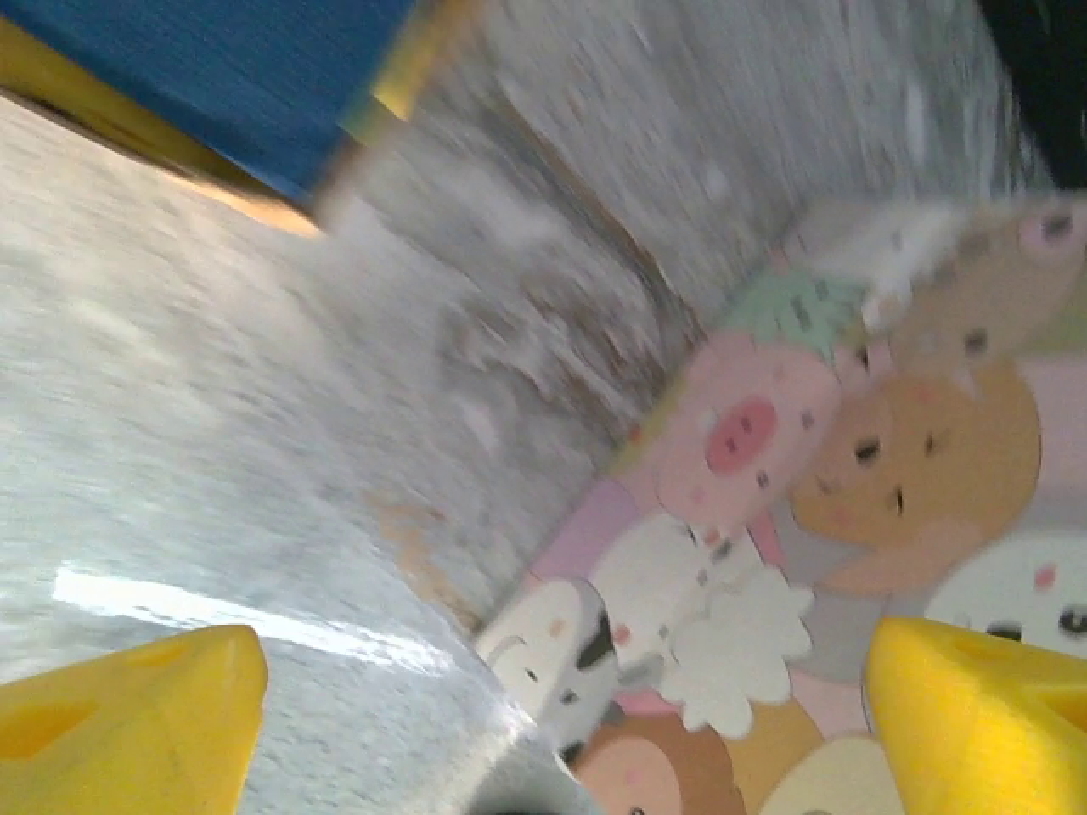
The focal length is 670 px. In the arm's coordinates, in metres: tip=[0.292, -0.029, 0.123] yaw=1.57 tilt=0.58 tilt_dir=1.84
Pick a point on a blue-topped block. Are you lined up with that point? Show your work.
Blue-topped block: pixel (259, 77)
Spot straight below the gripper: (343, 432)
Gap right in the image ≈ -0.021 m
Gap up in the image ≈ 0.080 m
Image right, in the arm's axes = (cos(yaw), sin(yaw)) = (cos(1.57), sin(1.57)) = (0.001, 1.000)
Image up, in the arm's axes = (-sin(yaw), cos(yaw)) = (-1.000, 0.001)
Move = gap right × image right + gap up × image up = -0.021 × (0.001, 1.000) + 0.080 × (-1.000, 0.001) = (-0.080, -0.021) m
Target = tip + move = (0.292, -0.029) + (-0.080, -0.021) = (0.212, -0.050) m
Length of the move = √((-0.080)² + (-0.021)²) = 0.083 m
Lined up (within 0.02 m)? 0.083 ≥ 0.02, so no
